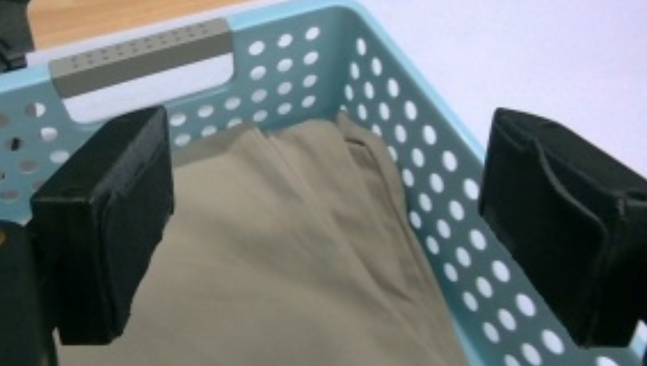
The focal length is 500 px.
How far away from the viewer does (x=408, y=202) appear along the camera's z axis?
24.5cm

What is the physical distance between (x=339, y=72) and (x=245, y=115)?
56mm

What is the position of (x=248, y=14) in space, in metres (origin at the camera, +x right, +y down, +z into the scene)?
(-0.036, -0.079, 0.228)

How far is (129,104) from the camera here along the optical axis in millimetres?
301

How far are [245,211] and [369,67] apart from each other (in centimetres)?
9.2

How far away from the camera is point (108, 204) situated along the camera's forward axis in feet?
0.238

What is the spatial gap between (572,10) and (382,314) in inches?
12.15

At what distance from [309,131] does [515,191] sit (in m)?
0.168

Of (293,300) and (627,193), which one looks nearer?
(627,193)

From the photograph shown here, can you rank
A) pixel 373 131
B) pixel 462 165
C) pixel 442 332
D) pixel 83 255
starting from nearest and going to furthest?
pixel 83 255, pixel 462 165, pixel 442 332, pixel 373 131

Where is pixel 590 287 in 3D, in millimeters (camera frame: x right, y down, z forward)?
(41, 16, 80)

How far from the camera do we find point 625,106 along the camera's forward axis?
1.109 feet

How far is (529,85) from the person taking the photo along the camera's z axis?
34.1cm

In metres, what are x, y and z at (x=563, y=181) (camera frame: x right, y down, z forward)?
(0.040, 0.000, 0.086)

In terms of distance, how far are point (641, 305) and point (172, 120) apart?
215 millimetres

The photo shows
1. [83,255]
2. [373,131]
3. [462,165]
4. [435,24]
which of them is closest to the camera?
[83,255]

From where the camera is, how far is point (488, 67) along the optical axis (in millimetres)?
346

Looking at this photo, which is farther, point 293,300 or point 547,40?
point 547,40

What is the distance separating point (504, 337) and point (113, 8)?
35.5 centimetres

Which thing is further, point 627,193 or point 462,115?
point 462,115

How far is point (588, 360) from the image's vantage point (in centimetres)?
17.5

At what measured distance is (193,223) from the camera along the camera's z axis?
23.5 cm

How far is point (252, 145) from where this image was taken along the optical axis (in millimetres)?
249
